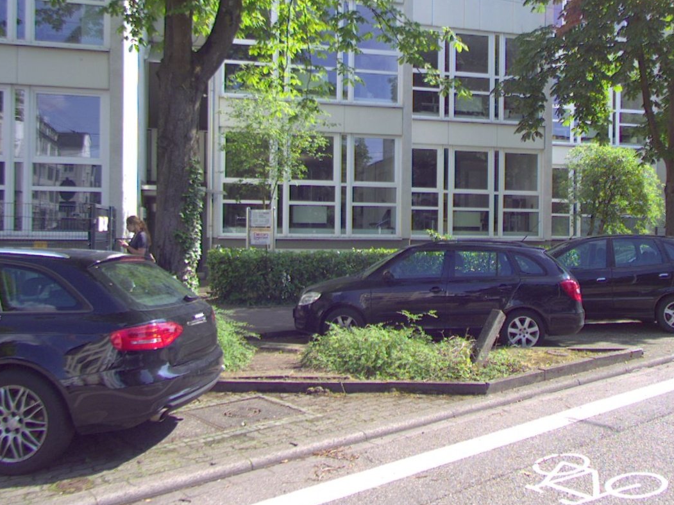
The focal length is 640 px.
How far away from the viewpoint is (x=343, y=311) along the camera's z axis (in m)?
8.89

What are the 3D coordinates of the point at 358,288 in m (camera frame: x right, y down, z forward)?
(0.31, 0.48, 8.82)

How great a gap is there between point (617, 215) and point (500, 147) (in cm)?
600

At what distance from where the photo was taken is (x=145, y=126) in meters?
21.4

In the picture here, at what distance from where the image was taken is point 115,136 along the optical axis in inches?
515

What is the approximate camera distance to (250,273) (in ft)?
42.2

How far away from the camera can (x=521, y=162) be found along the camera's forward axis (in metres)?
22.7

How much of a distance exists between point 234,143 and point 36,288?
33.7 feet

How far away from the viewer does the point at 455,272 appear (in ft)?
28.5

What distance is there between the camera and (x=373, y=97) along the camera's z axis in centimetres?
1841

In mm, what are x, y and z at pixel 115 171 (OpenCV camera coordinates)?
(-4501, -1604, 13113)

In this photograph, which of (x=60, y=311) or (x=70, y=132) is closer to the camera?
(x=60, y=311)

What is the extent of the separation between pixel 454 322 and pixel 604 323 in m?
4.20

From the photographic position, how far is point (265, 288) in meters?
13.0

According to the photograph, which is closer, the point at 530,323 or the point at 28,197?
the point at 530,323

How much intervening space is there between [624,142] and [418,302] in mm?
20952

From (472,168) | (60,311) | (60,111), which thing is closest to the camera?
(60,311)

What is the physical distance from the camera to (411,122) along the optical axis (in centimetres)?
1827

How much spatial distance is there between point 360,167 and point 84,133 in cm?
914

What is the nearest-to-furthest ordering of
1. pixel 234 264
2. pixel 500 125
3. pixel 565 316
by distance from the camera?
1. pixel 565 316
2. pixel 234 264
3. pixel 500 125

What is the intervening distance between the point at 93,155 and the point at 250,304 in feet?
16.2

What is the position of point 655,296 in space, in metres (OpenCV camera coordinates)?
(5.20, 0.69, 10.23)

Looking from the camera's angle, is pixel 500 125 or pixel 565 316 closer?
pixel 565 316
